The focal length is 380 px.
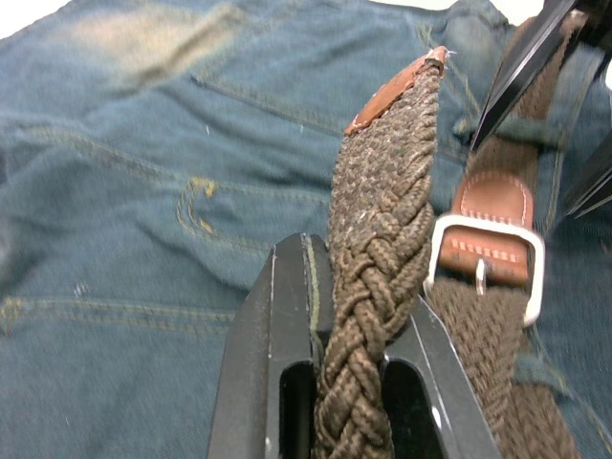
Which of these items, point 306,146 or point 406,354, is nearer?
point 406,354

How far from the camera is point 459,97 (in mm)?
238

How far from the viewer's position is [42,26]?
411mm

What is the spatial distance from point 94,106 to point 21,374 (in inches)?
8.31

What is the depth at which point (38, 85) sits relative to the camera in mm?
343

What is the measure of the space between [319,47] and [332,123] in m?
0.106

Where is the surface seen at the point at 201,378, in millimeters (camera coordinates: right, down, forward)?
(-46, 67, 168)

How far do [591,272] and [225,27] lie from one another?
0.348 metres

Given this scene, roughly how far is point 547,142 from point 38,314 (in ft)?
0.934

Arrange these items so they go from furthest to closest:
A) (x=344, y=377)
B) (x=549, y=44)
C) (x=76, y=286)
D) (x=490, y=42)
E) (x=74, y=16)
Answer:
(x=74, y=16), (x=490, y=42), (x=76, y=286), (x=549, y=44), (x=344, y=377)

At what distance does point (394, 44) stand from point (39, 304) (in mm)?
314

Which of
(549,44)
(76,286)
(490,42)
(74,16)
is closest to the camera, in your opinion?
(549,44)

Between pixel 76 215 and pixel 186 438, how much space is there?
0.144 m

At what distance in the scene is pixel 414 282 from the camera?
0.205 ft

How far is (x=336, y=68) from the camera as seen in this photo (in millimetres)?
304

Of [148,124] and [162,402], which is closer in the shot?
[162,402]

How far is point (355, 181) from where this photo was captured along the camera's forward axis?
0.081 m

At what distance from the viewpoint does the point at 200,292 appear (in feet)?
0.630

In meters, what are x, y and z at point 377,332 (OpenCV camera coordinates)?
(0.011, 0.016, 0.058)

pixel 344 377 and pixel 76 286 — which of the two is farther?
pixel 76 286

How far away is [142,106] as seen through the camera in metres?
0.291

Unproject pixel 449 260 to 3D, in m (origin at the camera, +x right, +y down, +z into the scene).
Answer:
(0.061, 0.014, 0.159)

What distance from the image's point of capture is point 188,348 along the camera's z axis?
177 millimetres
